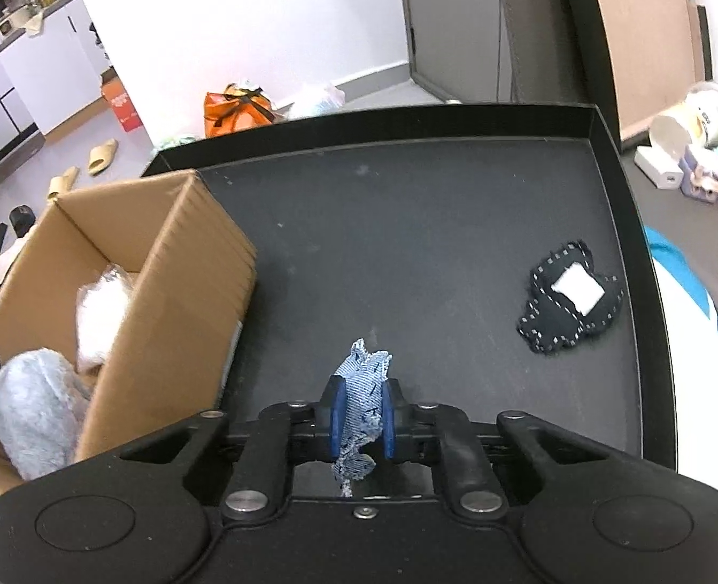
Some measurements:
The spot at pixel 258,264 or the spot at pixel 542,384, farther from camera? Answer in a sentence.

Of the spot at pixel 258,264 and the spot at pixel 542,384, the one with the larger depth is the spot at pixel 258,264.

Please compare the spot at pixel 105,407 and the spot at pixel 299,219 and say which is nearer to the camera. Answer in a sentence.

In the comparison between the spot at pixel 105,407 and the spot at pixel 299,219, the closer to the camera is the spot at pixel 105,407.

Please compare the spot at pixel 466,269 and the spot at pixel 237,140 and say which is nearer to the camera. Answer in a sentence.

Looking at the spot at pixel 466,269 and the spot at pixel 237,140, the camera sits closer to the spot at pixel 466,269.

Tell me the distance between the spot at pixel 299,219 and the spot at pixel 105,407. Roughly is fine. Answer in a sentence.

The direct distance between the spot at pixel 299,219 and the spot at pixel 105,407 works out to 20 cm.

